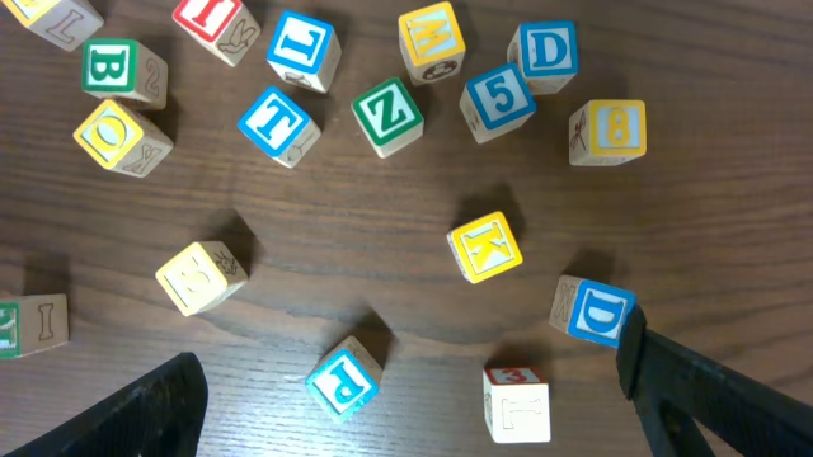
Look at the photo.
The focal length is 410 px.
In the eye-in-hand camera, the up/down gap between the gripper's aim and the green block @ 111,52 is 2.6 inches up.
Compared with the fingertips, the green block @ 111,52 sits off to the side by 6.4 inches left.
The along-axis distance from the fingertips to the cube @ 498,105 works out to 6.1 inches.
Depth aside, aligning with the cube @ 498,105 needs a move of 2.0 inches right and 1.5 inches up.
